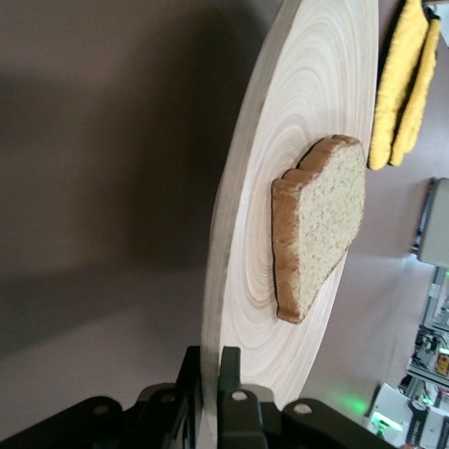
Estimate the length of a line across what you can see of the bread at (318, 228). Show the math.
True size ≈ 11.5 cm
Edges: (318, 140), (318, 291)
Apparent size = 291 − 140 = 151 px
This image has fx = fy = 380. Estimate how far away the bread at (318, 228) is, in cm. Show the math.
Depth = focal length × true size ÷ apparent size = 380 × 11.5 ÷ 151 = 28.9 cm
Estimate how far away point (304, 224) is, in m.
0.246
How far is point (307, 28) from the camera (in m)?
0.197
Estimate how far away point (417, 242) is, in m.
1.120
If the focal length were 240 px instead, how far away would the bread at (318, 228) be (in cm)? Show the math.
Depth = focal length × true size ÷ apparent size = 240 × 11.5 ÷ 151 = 18.3 cm
